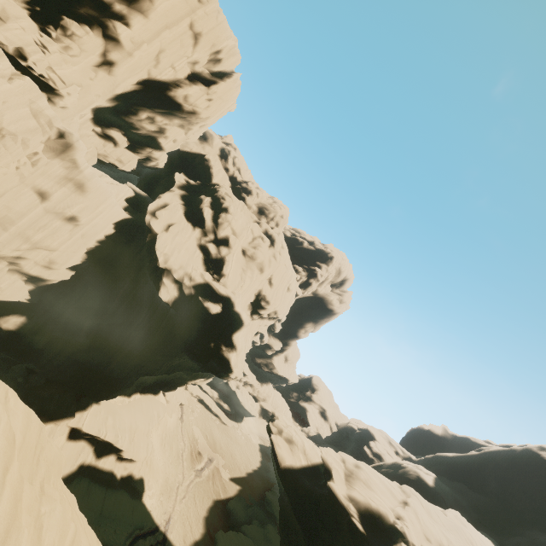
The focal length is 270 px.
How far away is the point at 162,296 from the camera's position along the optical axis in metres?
27.5

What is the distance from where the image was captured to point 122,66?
24.0m

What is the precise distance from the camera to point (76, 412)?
28.2 m

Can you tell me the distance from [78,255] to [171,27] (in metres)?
22.5

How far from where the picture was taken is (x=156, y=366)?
2980cm

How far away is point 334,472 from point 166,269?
25.2 meters

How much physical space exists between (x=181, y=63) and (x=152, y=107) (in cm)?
565

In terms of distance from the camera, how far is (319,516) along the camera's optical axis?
2309 cm

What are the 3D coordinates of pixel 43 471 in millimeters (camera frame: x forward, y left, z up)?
(11008, 9271, -7998)

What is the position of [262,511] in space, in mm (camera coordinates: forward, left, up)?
(40625, 1587, -35483)

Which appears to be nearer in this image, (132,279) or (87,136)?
(132,279)

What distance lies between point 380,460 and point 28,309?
59.7 meters

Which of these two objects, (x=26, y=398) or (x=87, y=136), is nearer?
(x=26, y=398)

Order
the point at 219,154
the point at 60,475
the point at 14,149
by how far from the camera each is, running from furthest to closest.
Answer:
the point at 219,154 → the point at 14,149 → the point at 60,475

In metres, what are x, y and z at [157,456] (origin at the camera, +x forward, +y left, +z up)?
(38.00, 16.09, -25.59)

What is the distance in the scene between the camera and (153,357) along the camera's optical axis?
28312mm

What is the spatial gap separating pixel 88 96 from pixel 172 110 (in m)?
9.22

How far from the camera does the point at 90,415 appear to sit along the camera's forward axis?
2942 cm

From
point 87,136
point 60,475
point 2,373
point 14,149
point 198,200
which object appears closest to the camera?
point 60,475

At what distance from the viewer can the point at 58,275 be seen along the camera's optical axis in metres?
24.2

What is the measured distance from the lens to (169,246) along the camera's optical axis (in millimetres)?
30125

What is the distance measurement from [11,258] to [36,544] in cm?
2143

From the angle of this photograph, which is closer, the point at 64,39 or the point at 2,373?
the point at 64,39
